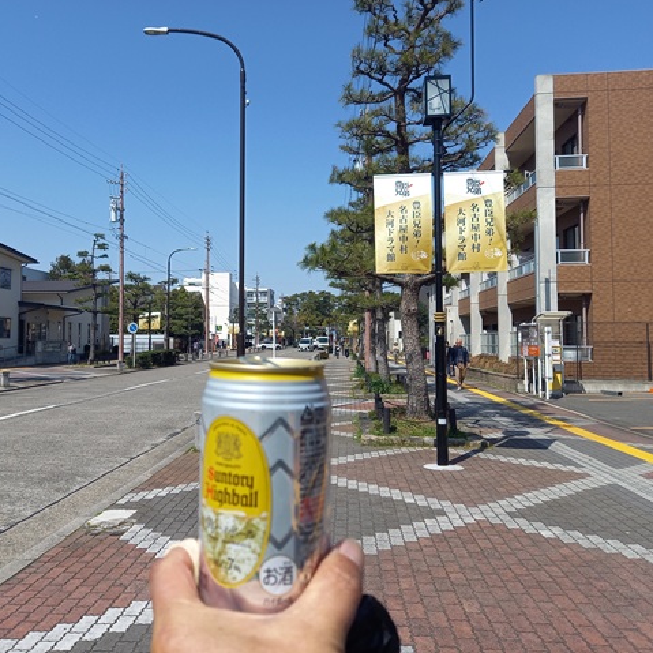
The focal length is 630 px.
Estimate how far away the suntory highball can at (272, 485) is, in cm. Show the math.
Edge pixels: (267, 357), (260, 613)
Real size: about 13.1 cm
Apparent size = sqrt((267 - 260)^2 + (613 - 357)^2) = 256 px
Depth = focal length * real size / apparent size = 630 * 13.1 / 256 = 32.2 cm
